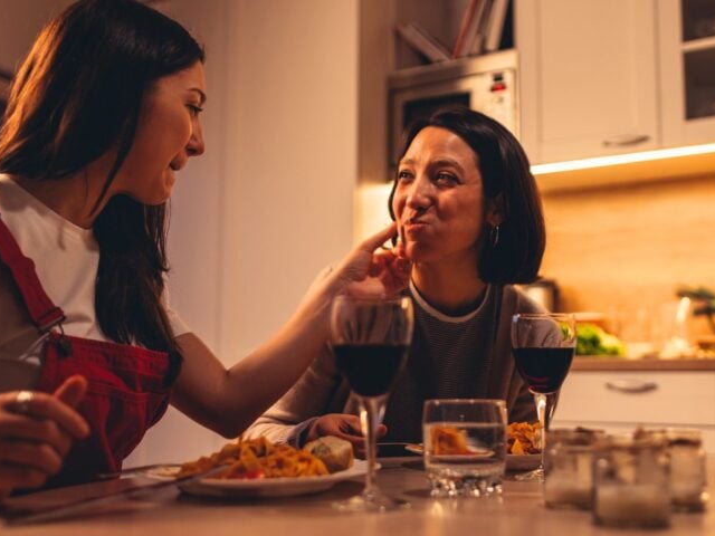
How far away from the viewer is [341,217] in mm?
3023

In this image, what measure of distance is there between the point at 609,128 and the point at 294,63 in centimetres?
120

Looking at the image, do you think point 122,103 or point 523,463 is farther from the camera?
point 122,103

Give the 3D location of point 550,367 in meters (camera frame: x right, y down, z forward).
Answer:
(0.23, 0.12, 1.02)

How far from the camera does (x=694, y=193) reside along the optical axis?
295 centimetres

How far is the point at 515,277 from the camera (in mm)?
1782

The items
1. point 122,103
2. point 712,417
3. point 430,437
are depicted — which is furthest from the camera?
point 712,417

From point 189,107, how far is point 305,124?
1.87 metres

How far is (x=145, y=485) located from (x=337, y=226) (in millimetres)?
2256

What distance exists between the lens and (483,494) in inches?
32.8

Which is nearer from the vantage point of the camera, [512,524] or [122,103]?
[512,524]

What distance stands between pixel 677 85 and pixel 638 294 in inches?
29.7

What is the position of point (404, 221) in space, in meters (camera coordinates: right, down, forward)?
(0.10, -0.09, 1.70)

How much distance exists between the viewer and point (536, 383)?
1025 mm

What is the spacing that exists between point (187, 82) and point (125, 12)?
133mm

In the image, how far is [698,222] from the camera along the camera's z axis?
2942mm

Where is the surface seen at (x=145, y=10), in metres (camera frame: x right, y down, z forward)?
(-0.32, -0.39, 1.26)

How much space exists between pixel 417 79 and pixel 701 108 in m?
1.01

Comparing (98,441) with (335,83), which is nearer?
(98,441)

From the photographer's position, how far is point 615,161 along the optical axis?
9.28 ft

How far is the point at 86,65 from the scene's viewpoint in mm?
1172

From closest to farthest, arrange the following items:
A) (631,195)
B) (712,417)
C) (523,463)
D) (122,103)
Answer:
(523,463) → (122,103) → (712,417) → (631,195)

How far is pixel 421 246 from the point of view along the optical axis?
67.0 inches
